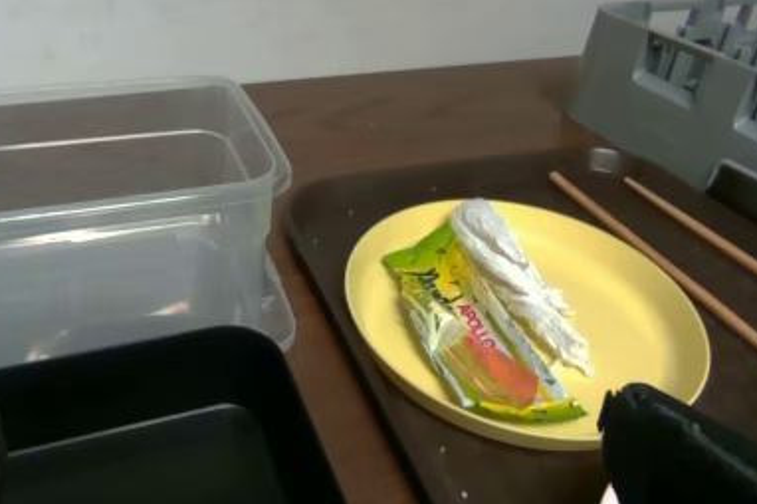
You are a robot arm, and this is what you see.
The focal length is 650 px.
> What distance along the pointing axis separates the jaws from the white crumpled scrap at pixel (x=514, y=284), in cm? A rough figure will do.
22 centimetres
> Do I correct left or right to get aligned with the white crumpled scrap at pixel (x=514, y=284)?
Right
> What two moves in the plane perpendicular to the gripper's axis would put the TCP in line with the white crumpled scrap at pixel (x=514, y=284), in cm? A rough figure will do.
Right 12 centimetres; down 12 centimetres
